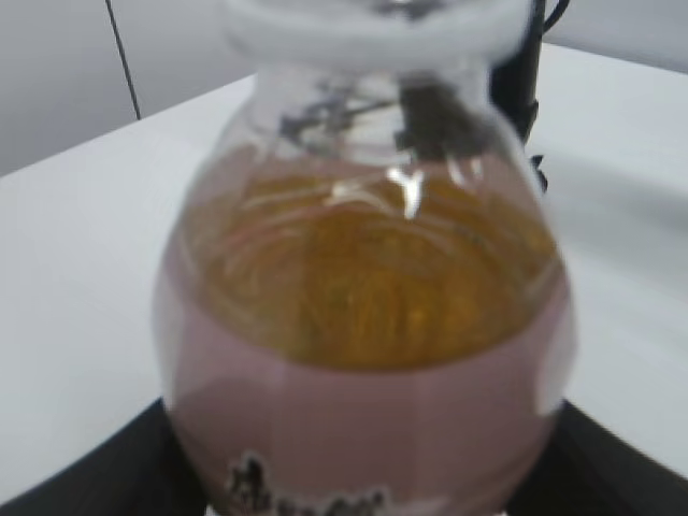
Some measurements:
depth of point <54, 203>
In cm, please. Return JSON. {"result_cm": 36.9}
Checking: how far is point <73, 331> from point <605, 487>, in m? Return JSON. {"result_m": 0.273}
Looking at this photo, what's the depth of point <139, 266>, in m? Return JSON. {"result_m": 0.318}
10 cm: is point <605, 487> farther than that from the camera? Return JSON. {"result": false}
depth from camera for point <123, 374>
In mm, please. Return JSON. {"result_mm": 257}
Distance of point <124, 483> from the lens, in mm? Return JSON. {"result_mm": 73}
